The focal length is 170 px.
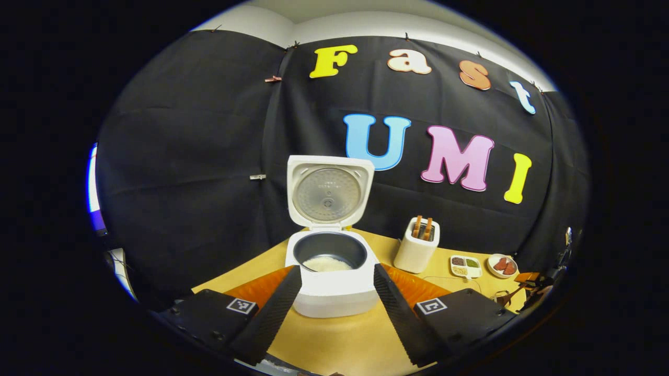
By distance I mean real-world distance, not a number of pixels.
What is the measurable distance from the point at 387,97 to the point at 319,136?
419 mm

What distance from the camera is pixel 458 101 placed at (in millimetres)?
511

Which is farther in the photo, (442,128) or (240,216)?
(240,216)

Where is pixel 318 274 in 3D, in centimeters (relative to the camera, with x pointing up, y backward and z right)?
(-17.7, -27.8, -3.3)

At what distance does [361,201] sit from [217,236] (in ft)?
2.66

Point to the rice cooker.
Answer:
(332, 271)

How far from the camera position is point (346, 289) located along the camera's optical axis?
0.25 metres

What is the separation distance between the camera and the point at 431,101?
57.4 cm

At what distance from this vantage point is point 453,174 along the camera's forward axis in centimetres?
60.6

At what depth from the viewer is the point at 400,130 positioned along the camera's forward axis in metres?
0.67

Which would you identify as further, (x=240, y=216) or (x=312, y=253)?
(x=240, y=216)

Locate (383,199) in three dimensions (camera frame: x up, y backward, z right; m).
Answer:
(-0.043, -0.765, 0.226)

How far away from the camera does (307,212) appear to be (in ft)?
1.61

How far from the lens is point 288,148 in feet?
2.97

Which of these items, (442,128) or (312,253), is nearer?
(312,253)

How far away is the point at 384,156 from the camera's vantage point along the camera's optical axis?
2.389 ft

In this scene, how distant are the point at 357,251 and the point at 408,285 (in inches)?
14.86

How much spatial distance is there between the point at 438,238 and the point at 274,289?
1.799 ft
